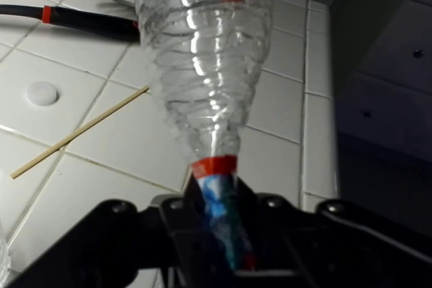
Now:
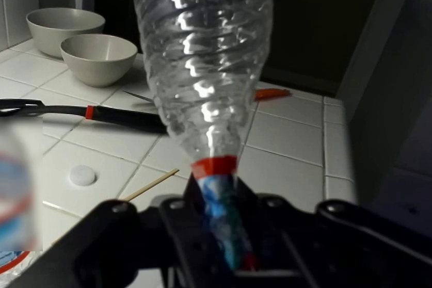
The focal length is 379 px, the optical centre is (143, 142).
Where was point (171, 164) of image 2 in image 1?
[142, 79]
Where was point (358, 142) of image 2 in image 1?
hidden
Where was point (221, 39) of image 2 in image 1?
moved
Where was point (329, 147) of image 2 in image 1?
[310, 60]
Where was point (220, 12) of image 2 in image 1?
moved
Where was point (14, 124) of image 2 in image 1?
out of view
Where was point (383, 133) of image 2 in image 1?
[352, 37]
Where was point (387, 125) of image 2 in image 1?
[358, 29]
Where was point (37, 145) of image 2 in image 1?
out of view
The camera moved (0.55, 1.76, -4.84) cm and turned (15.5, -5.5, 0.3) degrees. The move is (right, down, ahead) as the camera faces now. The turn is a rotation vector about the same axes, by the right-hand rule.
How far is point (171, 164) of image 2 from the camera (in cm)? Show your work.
Same point in image 1: (142, 79)
Lens distortion: small
With the camera's turn undone = (142, 79) rotated by (-15.5, 5.5, -0.3) degrees = (179, 182)
Parallax in y = 182 - 164 = 18 px
Pixels from centre = 182 - 142 = 40 px
Depth = (focal length × move down - pixels from centre × move ahead) / parallax = (379 × 1.76 - 40 × (-4.84)) / 18 = (667.04 - (-193.6)) / 18 = 860.64 / 18 = 47.8 cm
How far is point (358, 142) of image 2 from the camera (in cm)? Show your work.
Same point in image 1: hidden, so can't triangulate
Depth ≈ 170.2 cm
